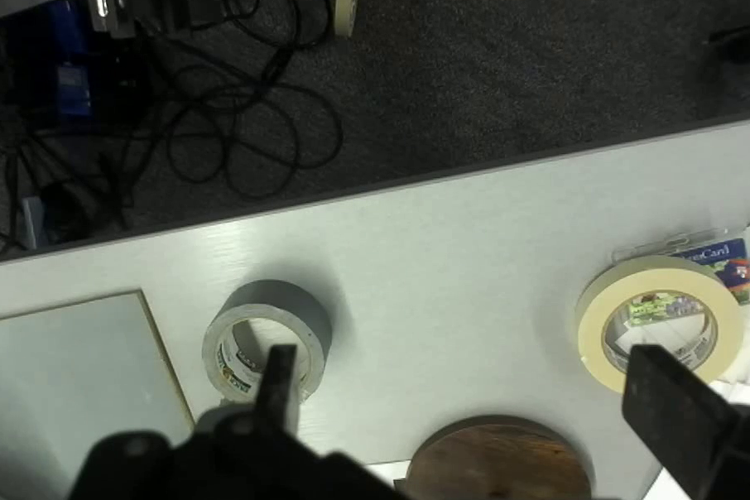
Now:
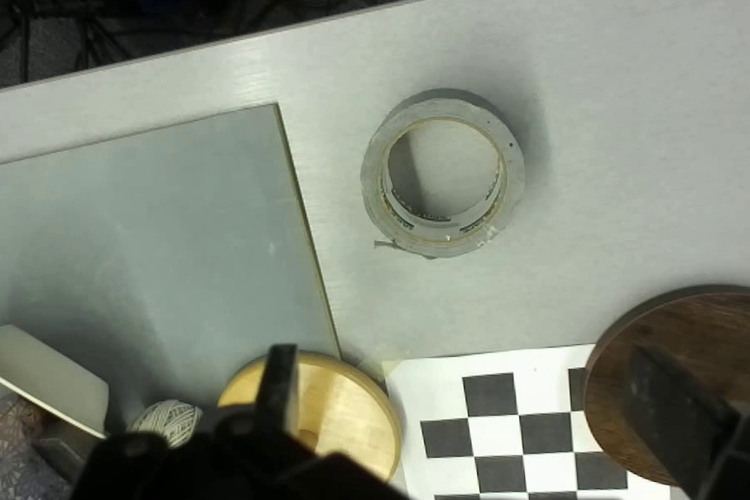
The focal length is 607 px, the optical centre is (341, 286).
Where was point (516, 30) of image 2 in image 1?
[315, 240]
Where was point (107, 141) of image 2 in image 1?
[7, 319]
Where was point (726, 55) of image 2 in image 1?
[467, 258]
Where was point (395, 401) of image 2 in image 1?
out of view
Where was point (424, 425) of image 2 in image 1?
out of view
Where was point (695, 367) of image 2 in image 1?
[484, 478]
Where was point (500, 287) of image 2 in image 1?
[332, 420]
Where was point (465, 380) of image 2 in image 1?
hidden
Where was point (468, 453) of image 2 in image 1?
out of view
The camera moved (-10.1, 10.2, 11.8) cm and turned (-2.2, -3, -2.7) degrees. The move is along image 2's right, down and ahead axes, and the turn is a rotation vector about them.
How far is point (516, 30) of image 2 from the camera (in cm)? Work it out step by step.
Match in image 1: (315, 240)
Lens distortion: small
Corrected for the turn = (315, 240) rotated by (2.2, 3, 2.7) degrees = (350, 216)
Parallax in y = 216 - 30 = 186 px
Pixels from centre = 216 - 286 = -70 px
Depth = (focal length × move down - pixels from centre × move ahead) / parallax = (607 × 10.2 - (-70) × 11.8) / 186 = (6191.4 - (-826)) / 186 = 7017.4 / 186 = 37.7 cm
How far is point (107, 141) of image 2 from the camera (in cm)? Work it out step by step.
Match in image 1: (7, 319)
Lens distortion: small
Corrected for the turn = (7, 319) rotated by (2.2, 3, 2.7) degrees = (47, 281)
Parallax in y = 281 - 141 = 140 px
Pixels from centre = 281 - 286 = -5 px
Depth = (focal length × move down - pixels from centre × move ahead) / parallax = (607 × 10.2 - (-5) × 11.8) / 140 = (6191.4 - (-59)) / 140 = 6250.4 / 140 = 44.6 cm
